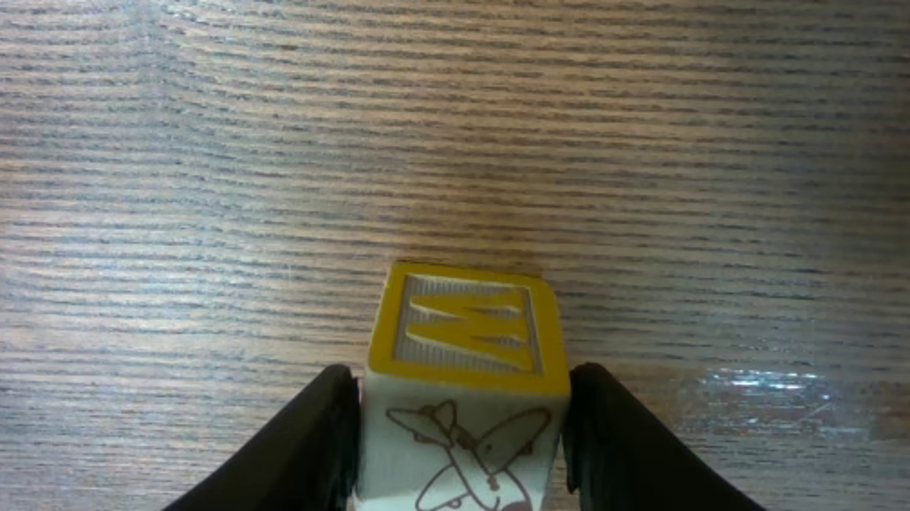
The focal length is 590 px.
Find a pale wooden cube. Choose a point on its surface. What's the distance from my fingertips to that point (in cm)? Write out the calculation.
Where the fingertips would meet: at (462, 395), depth: about 9.5 cm
Pale wooden cube: at (464, 387), depth: about 8.4 cm
Ahead = object depth - fingertip depth = 8.4 - 9.5 = -1.1 cm
Right of the fingertips: about 0.0 cm
Down from the fingertips: about -0.5 cm
Total distance = sqrt(ahead^2 + right^2 + down^2) = sqrt((-1.1)^2 + 0.0^2 + (-0.5)^2) = 1.2 cm
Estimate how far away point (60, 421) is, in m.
0.126
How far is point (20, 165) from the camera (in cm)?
10.1
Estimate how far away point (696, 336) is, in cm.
11.4
